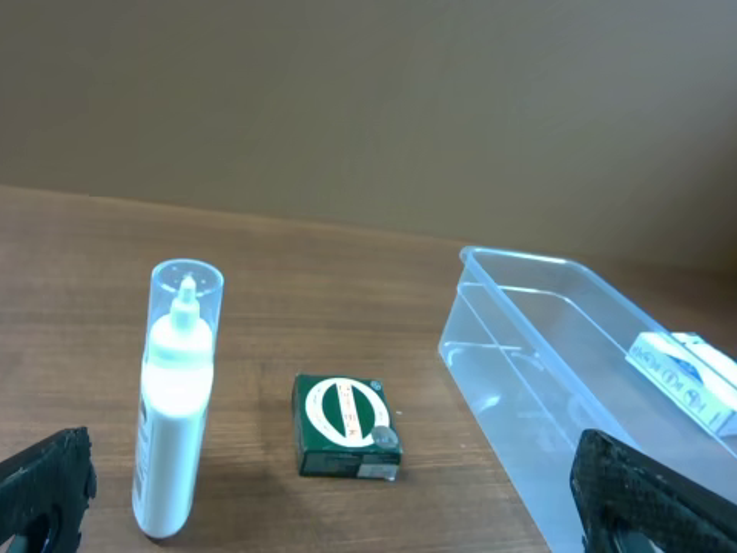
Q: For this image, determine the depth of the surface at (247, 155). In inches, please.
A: Depth: 22.2 in.
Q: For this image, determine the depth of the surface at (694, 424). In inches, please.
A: Depth: 13.8 in.
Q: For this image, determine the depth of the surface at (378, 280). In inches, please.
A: Depth: 21.5 in.
